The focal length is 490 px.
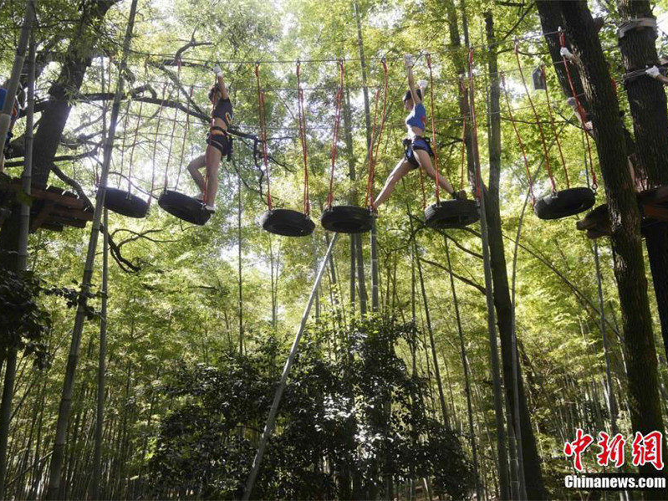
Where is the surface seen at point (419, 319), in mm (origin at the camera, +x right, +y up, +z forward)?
(2007, -1636, 11667)

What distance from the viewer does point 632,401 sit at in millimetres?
2468

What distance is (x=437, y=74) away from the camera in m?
5.90

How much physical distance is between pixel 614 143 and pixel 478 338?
7.37 metres

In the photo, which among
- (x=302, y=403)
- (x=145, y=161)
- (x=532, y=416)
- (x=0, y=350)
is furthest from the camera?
(x=532, y=416)

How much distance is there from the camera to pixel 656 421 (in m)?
2.36

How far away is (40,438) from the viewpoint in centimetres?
855

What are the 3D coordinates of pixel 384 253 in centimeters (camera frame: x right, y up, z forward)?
(81, -4, 803)

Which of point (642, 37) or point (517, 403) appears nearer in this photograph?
point (642, 37)

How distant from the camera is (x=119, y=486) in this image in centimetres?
816

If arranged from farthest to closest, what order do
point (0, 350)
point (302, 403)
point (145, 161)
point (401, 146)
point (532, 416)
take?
point (532, 416) → point (145, 161) → point (401, 146) → point (302, 403) → point (0, 350)

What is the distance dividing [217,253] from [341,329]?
4.84 m

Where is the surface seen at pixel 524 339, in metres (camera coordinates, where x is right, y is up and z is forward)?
(3.92, -1.84, 10.23)

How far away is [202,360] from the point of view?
8.54 metres

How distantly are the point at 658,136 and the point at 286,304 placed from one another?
8.79 metres

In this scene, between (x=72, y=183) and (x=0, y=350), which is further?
(x=72, y=183)

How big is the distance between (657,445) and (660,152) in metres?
2.28

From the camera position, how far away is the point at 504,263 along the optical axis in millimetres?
5316

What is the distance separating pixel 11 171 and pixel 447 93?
6087mm

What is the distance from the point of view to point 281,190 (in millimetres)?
6844

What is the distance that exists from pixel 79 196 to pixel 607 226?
433cm

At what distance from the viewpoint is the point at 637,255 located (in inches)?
102

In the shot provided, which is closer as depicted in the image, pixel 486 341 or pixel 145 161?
pixel 145 161
